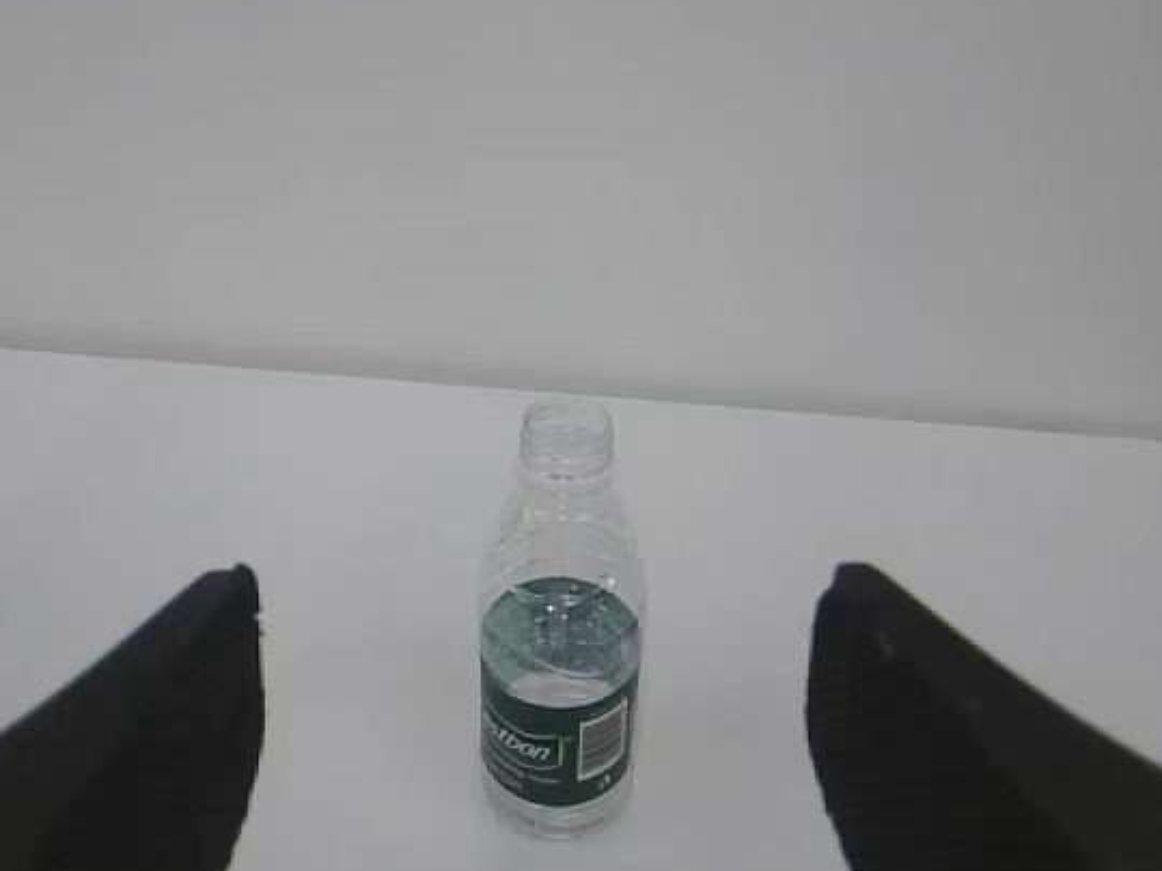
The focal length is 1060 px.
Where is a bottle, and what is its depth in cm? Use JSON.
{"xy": [561, 572], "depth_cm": 33.7}
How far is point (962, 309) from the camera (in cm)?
63.4
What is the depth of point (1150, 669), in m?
0.470
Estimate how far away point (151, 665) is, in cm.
9.1
